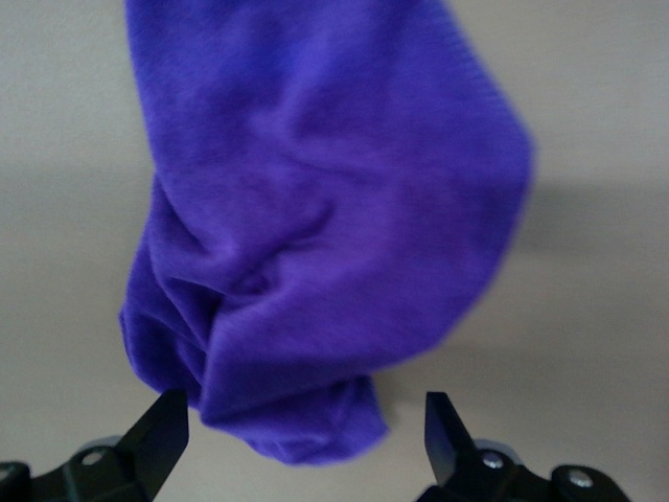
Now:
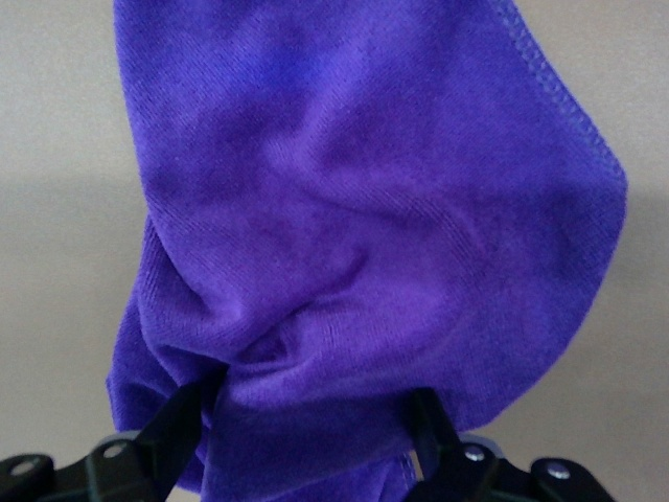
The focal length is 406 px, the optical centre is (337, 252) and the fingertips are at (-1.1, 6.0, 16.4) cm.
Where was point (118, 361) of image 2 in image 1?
[131, 295]
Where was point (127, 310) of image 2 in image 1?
[138, 254]
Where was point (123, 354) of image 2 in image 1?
[135, 290]
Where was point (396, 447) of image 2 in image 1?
[360, 366]
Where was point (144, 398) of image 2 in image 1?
[152, 328]
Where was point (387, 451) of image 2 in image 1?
[352, 369]
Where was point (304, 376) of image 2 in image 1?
[285, 300]
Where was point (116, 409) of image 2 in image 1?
[129, 336]
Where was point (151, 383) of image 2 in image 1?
[157, 314]
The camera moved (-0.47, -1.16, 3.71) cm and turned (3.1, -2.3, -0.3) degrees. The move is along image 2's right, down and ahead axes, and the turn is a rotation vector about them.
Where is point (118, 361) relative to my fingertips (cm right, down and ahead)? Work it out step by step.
Match in image 1: (131, 295)
Lens distortion: small
With the camera's turn undone = (131, 295) rotated by (-3.1, 2.3, 0.3) degrees = (149, 315)
Parallax in y = 315 - 361 = -46 px
Pixels from centre = 315 - 252 = 63 px
Depth = (focal length · move down - pixels from centre · move ahead) / parallax = (406 · (-1.16) - 63 · 3.71) / (-46) = (-470.96 - 233.73) / (-46) = -704.69 / (-46) = 15.3 cm
Right of the camera = (x - centre x) · depth / focal length = (118 - 337) · 15.3 / 406 = -8.3 cm
Down from the camera = (y - centre y) · depth / focal length = (361 - 252) · 15.3 / 406 = 4.1 cm
Offset = (right, down, depth) - fingertips = (-8.3, 4.1, 15.3) - (-1.1, 6.0, 16.4) = (-7.2, -1.9, -1.1) cm
Between the fingers? no
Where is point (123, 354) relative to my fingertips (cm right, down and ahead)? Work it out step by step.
Match in image 1: (135, 290)
Lens distortion: small
With the camera's turn undone = (135, 290) rotated by (-3.1, 2.3, 0.3) degrees = (153, 310)
Parallax in y = 310 - 354 = -44 px
Pixels from centre = 310 - 252 = 58 px
Depth = (focal length · move down - pixels from centre · move ahead) / parallax = (406 · (-1.16) - 58 · 3.71) / (-44) = (-470.96 - 215.18) / (-44) = -686.14 / (-44) = 15.6 cm
Right of the camera = (x - centre x) · depth / focal length = (123 - 337) · 15.6 / 406 = -8.2 cm
Down from the camera = (y - centre y) · depth / focal length = (354 - 252) · 15.6 / 406 = 3.9 cm
Offset = (right, down, depth) - fingertips = (-8.2, 3.9, 15.6) - (-1.1, 6.0, 16.4) = (-7.1, -2.1, -0.8) cm
Between the fingers? no
